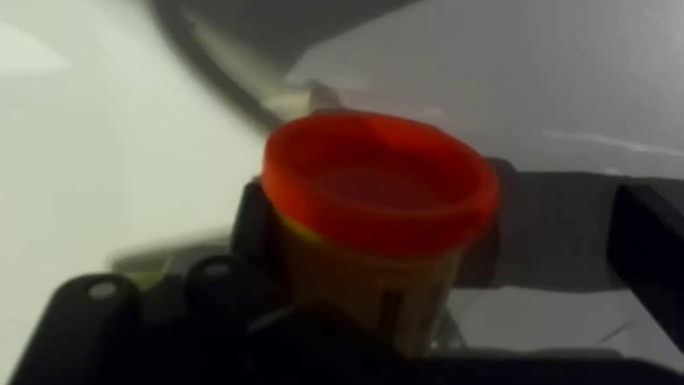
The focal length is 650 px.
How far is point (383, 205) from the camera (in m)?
0.14
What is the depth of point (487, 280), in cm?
17.3
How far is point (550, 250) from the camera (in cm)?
16.9
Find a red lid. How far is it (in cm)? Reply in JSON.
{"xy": [379, 186], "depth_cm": 14.9}
